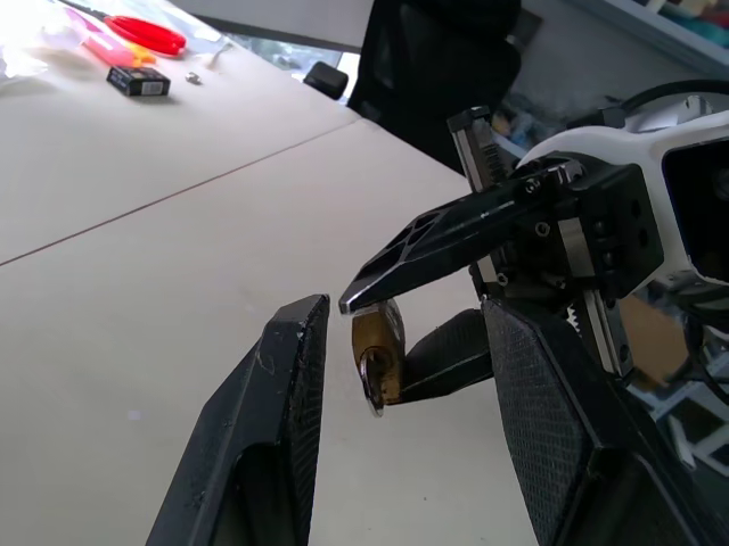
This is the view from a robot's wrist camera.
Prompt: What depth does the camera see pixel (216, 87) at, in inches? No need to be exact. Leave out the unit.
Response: 20

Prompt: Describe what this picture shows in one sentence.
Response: Two black jaws of an open gripper reach over a pale tabletop, while another robot arm's black gripper holds a small brass-coloured object with a silvery metal part, with a few small items and a black chair in the background.

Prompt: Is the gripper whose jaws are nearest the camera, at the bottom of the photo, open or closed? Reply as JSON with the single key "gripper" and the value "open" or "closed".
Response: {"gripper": "open"}

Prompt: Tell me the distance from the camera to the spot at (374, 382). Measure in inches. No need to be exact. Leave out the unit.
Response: 5

